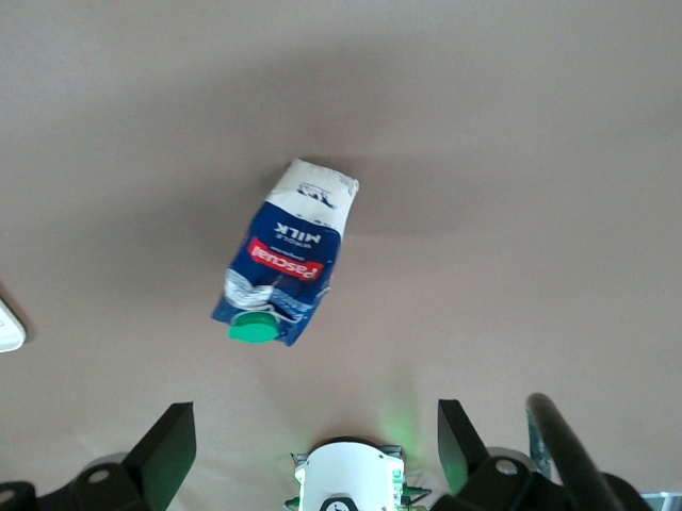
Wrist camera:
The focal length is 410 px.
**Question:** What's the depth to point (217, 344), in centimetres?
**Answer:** About 57.7 centimetres

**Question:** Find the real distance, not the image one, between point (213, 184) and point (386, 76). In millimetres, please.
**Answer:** About 214 millimetres

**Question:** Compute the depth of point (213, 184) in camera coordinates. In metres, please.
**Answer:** About 0.452 metres

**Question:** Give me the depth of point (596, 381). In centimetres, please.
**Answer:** About 58.3 centimetres

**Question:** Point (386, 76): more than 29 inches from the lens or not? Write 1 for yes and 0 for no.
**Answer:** 0

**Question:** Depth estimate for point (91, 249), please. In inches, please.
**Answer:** About 19.8 inches

